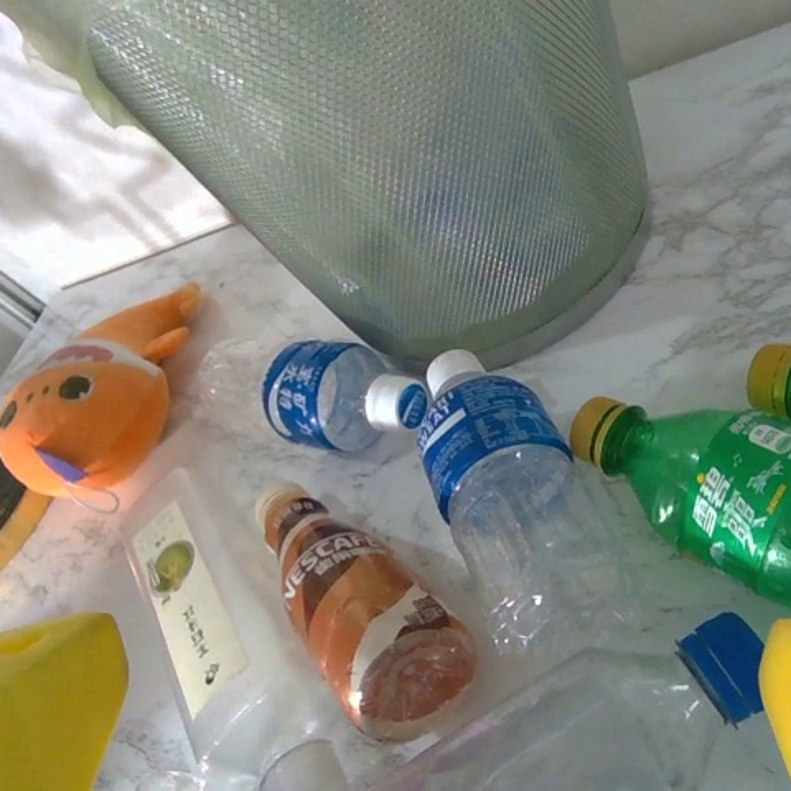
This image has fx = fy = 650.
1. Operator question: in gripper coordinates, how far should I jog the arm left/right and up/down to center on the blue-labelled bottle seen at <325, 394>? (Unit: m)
0.06 meters left and 0.07 meters down.
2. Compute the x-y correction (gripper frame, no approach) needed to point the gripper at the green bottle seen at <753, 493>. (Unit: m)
0.10 meters right and 0.04 meters down.
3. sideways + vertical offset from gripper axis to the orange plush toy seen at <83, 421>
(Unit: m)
0.24 meters left and 0.12 meters down.
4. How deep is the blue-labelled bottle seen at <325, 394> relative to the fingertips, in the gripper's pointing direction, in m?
About 0.25 meters.
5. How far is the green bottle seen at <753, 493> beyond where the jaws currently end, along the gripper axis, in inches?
About 4 inches.
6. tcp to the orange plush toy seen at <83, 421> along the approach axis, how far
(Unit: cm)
About 31 centimeters.
